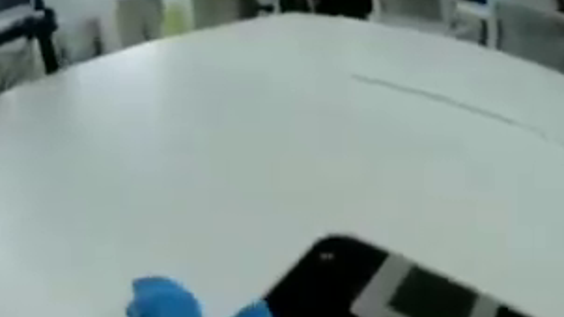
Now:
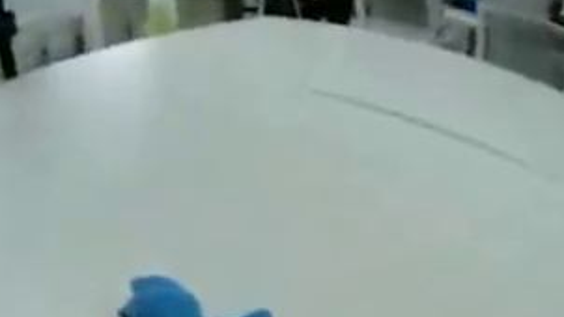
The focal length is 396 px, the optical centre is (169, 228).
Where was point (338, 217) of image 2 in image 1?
[397, 167]
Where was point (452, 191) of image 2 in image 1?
[481, 151]
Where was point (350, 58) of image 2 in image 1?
[377, 49]
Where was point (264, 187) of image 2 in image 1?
[334, 146]
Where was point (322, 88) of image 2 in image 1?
[360, 73]
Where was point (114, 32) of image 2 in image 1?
[131, 34]
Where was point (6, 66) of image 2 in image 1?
[47, 61]
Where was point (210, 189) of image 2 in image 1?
[290, 148]
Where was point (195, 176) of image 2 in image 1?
[274, 139]
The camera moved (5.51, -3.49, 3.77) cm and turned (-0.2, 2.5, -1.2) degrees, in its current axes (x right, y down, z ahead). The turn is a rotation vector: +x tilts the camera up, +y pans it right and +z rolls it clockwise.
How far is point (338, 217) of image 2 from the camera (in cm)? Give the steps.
Same point in image 1: (397, 167)
Lens distortion: too large to triangulate
Estimated depth ≈ 21.9 cm
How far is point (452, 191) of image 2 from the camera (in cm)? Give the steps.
Same point in image 1: (481, 151)
Lens distortion: too large to triangulate
Estimated depth ≈ 23.1 cm
